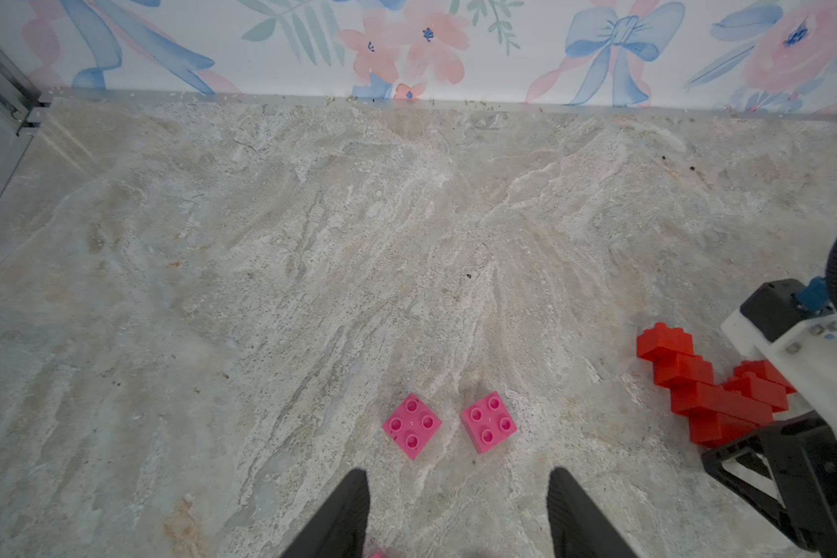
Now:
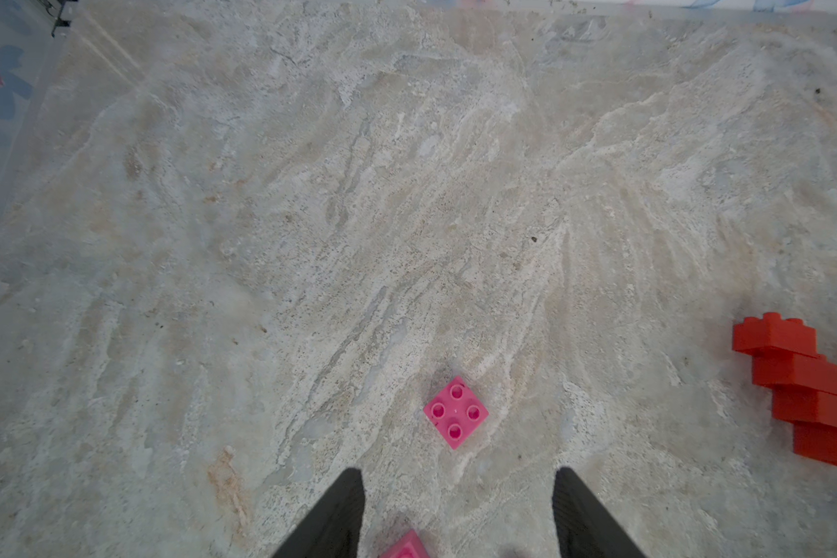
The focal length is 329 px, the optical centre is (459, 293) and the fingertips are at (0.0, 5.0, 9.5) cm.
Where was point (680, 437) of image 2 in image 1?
[606, 425]
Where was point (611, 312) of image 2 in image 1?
[537, 328]
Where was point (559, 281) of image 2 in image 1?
[493, 307]
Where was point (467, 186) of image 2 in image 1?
[410, 238]
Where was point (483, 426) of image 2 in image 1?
[439, 438]
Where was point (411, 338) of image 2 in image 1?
[368, 368]
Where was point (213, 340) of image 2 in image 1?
[174, 391]
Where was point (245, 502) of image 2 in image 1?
[205, 550]
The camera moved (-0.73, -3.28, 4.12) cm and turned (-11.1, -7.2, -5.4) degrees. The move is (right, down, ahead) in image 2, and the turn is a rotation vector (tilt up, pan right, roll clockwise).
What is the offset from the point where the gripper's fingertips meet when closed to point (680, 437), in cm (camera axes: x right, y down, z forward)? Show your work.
Same point in image 1: (606, 425)
Lens distortion: small
Without the rotation = (606, 425) rotated by (11.1, 7.2, 5.4) degrees = (637, 376)
Shift in y = 376 - 437 = -61 px
Pixels from centre = 376 - 293 = 83 px
Depth = (focal length × move down - pixels from centre × move ahead) / shift = (329 × (-3.28) - 83 × 4.12) / (-61) = (-1079.12 - 341.96) / (-61) = -1421.08 / (-61) = 23.3 cm
Right of the camera ≈ 15.7 cm
Down from the camera ≈ 9.5 cm
Offset = (right, down, depth) - fingertips = (15.7, 9.5, 23.3) - (0.0, 5.0, 9.5) = (15.7, 4.5, 13.8) cm
Between the fingers? no
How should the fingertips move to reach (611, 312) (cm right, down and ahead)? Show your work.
Same point in image 1: (537, 328)
Lens distortion: small
Without the rotation = (537, 328) rotated by (11.1, 7.2, 5.4) degrees = (581, 274)
Shift in y = 274 - 312 = -38 px
Pixels from centre = 274 - 293 = -19 px
Depth = (focal length × move down - pixels from centre × move ahead) / shift = (329 × (-3.28) - (-19) × 4.12) / (-38) = (-1079.12 - (-78.28)) / (-38) = -1000.84 / (-38) = 26.3 cm
Right of the camera = (x - centre x) × depth / focal length = (611 - 459) × 26.3 / 329 = 12.2 cm
Down from the camera = (y - centre y) × depth / focal length = (312 - 293) × 26.3 / 329 = 1.5 cm
Offset = (right, down, depth) - fingertips = (12.2, 1.5, 26.3) - (0.0, 5.0, 9.5) = (12.2, -3.5, 16.8) cm
Between the fingers? no
